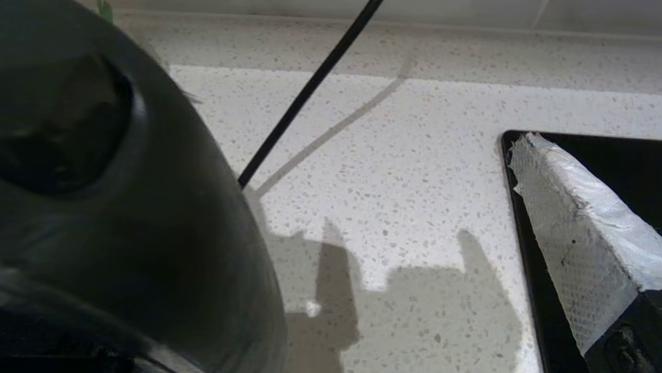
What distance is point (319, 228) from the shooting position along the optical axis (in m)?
0.297

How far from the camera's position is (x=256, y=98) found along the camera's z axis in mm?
361

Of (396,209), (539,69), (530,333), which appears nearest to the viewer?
(530,333)

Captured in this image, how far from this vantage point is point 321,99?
0.360 meters

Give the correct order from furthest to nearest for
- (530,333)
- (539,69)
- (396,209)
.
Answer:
1. (539,69)
2. (396,209)
3. (530,333)

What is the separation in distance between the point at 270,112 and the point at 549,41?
0.751 ft

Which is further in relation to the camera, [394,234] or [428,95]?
[428,95]

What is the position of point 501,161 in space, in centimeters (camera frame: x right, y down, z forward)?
(12.5, -1.9, 32.9)

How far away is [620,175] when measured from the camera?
0.323 m

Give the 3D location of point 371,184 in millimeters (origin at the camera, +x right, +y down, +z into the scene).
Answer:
(28, -1, 317)

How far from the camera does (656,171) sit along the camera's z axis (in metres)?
0.327

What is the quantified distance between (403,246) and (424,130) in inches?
3.94

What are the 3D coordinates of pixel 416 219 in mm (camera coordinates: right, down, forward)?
(57, 22, 302)

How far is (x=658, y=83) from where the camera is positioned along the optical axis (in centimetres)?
35.9

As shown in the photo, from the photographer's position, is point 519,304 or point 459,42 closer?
point 519,304

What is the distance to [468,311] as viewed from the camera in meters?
0.269

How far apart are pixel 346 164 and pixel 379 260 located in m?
0.077

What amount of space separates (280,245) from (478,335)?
0.131m

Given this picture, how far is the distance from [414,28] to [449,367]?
248 mm

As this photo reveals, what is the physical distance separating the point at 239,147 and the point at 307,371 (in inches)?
6.63

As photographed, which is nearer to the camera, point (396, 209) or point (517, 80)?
point (396, 209)

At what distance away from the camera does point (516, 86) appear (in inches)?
14.44

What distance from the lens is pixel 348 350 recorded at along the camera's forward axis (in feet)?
0.834
